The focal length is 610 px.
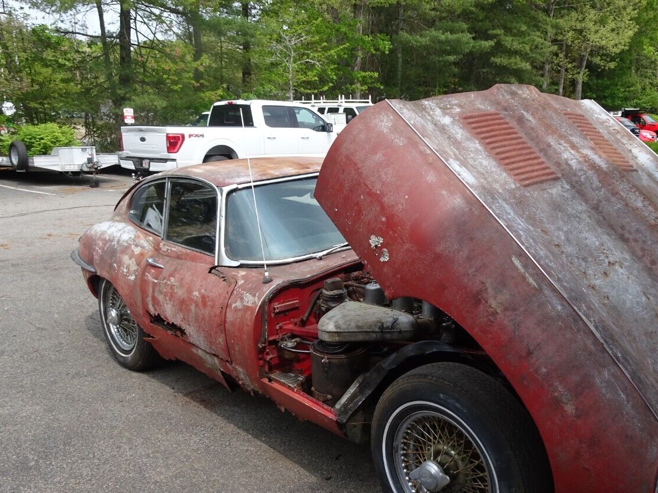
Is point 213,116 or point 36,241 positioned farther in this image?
point 213,116

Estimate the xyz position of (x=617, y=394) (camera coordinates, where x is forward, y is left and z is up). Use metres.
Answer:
(1.99, -0.97, -0.50)

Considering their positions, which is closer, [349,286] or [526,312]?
[526,312]

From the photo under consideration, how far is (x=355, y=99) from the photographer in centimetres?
2693

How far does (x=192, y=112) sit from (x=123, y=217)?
19671 mm

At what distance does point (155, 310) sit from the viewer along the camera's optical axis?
13.4 feet

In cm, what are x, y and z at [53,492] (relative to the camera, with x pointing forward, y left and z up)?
(323, 144, -129)

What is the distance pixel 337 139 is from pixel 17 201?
1338 cm

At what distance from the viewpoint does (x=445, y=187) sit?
2.47m

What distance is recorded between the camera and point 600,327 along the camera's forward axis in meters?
2.11

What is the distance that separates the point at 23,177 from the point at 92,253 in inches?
611

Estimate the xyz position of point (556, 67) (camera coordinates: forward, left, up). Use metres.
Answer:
(36.72, -13.77, 10.78)

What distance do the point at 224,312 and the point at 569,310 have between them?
1.96 meters

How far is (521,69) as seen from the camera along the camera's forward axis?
3339 cm

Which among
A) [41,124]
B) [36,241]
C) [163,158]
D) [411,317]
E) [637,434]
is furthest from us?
[41,124]

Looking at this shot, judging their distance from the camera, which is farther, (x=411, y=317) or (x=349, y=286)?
(x=349, y=286)

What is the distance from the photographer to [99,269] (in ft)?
15.6

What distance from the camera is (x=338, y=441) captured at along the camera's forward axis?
3.57 m

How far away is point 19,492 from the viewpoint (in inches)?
128

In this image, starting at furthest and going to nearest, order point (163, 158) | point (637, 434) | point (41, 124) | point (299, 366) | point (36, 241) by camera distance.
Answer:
point (41, 124) → point (163, 158) → point (36, 241) → point (299, 366) → point (637, 434)

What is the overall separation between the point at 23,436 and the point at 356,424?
225cm

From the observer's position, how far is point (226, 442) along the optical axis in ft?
11.9

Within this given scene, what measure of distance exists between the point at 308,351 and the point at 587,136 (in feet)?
6.10
